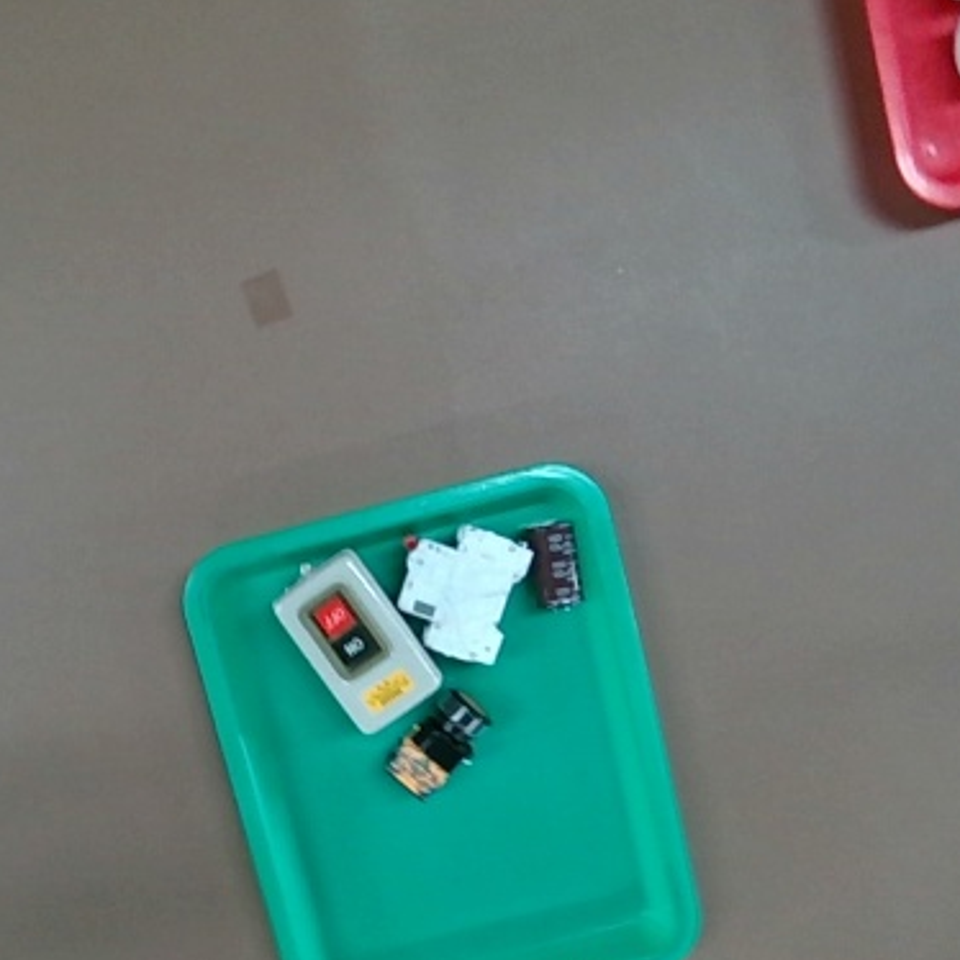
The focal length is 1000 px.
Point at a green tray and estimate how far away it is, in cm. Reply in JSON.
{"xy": [458, 904], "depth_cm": 65.2}
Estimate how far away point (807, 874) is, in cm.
64.9
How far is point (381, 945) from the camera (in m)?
0.66
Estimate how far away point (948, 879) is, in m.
0.65
